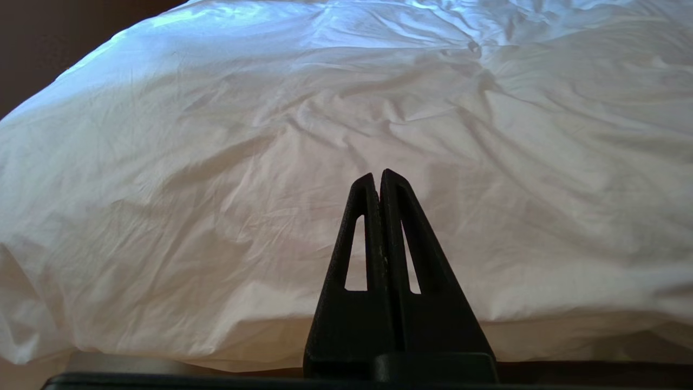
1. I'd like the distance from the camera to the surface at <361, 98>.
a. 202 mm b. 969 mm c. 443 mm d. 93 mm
c
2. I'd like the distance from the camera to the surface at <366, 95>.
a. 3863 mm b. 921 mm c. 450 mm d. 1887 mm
c
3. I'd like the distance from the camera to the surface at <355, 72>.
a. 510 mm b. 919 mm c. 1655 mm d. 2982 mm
a
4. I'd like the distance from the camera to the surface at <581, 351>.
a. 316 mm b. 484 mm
a
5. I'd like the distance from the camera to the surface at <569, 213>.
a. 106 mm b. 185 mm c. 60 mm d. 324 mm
d
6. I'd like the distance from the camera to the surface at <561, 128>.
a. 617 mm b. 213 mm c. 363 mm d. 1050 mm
c
